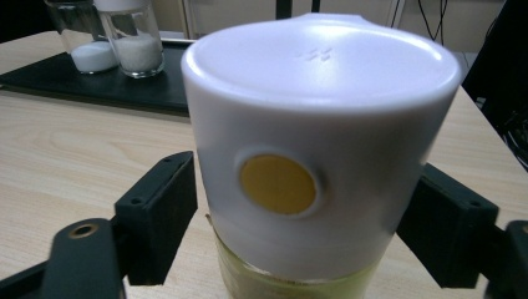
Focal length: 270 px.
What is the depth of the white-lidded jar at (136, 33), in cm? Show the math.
Actual span: about 5.5 cm
Endpoints: (111, 41), (157, 28)
Apparent span = sqrt((157 - 111)^2 + (41 - 28)^2) = 48 px
Depth = focal length * actual span / apparent span = 270 * 5.5 / 48 = 30.9 cm
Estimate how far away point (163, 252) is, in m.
0.071
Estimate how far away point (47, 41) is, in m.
0.533
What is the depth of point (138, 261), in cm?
6.8
